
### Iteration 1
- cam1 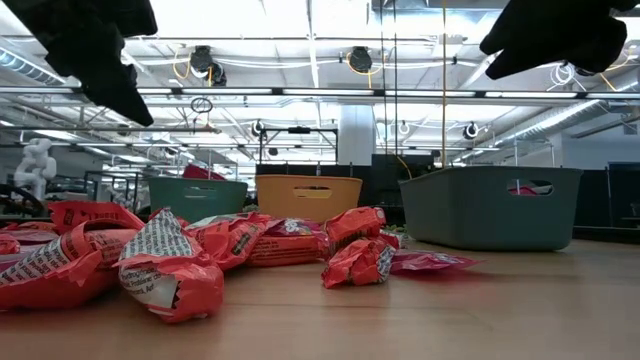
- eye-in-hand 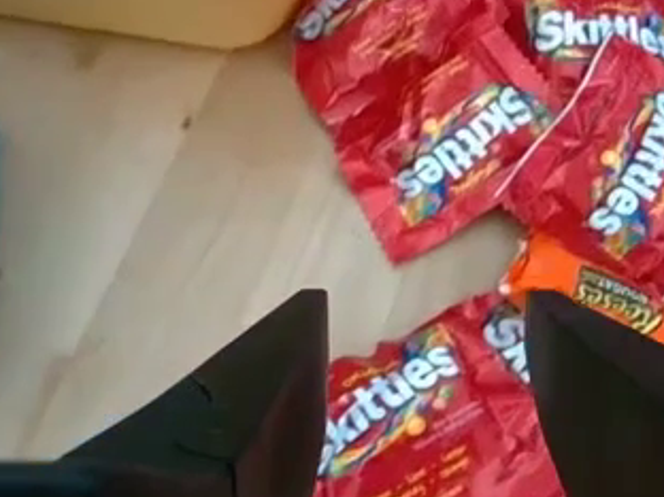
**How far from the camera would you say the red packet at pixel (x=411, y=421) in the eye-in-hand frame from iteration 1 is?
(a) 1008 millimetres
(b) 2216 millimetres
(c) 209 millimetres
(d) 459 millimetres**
c

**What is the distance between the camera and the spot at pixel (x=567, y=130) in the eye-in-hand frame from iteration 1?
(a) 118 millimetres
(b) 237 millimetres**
b


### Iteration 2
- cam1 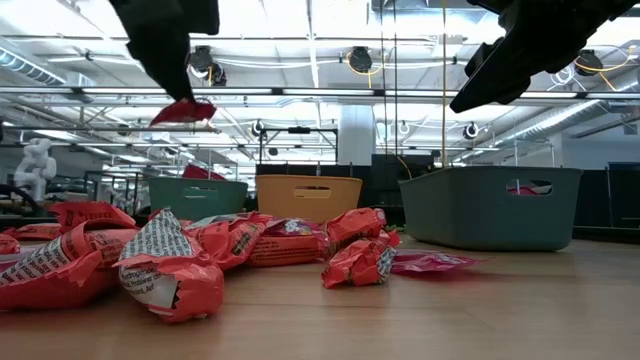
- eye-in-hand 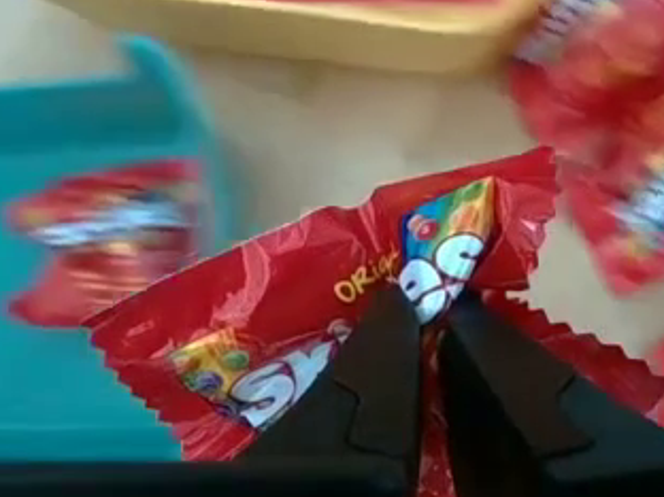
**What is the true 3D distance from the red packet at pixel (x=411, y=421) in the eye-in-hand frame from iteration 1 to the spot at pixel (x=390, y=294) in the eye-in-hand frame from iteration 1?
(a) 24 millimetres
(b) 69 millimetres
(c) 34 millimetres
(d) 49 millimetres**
d

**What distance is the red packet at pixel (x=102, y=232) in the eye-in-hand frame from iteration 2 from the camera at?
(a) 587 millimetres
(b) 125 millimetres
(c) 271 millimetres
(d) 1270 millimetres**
c

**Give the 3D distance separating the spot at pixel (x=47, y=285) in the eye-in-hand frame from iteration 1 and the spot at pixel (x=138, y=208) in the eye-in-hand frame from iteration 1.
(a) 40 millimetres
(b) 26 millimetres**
a

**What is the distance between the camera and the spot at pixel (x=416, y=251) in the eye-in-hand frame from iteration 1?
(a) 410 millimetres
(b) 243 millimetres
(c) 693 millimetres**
b

